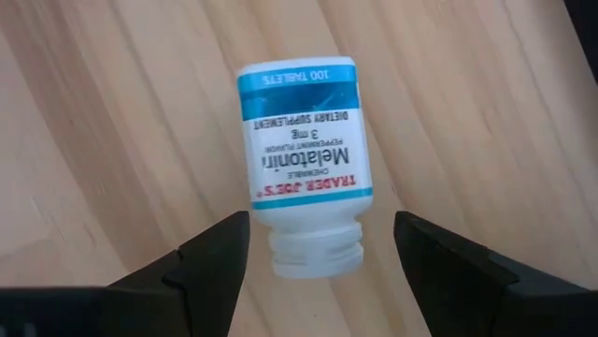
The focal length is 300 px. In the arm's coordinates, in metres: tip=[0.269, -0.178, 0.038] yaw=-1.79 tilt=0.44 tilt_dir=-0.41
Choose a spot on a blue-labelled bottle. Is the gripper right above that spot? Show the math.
Blue-labelled bottle: pixel (306, 164)
Going straight down, the gripper lands at: (325, 221)
Offset right in the image ≈ -0.008 m
Offset up in the image ≈ 0.020 m
Image right, in the arm's axes = (cos(yaw), sin(yaw)) = (cos(-1.79), sin(-1.79)) = (-0.217, -0.976)
Image up, in the arm's axes = (-sin(yaw), cos(yaw)) = (0.976, -0.217)
Move = offset right · image right + offset up · image up = -0.008 · (-0.217, -0.976) + 0.020 · (0.976, -0.217) = (0.021, 0.003) m
Goal = tip + move = (0.269, -0.178) + (0.021, 0.003) = (0.290, -0.175) m
Distance to move = √(0.021² + 0.003²) = 0.021 m
Lined up (within 0.02 m)? 0.021 ≥ 0.02, so no
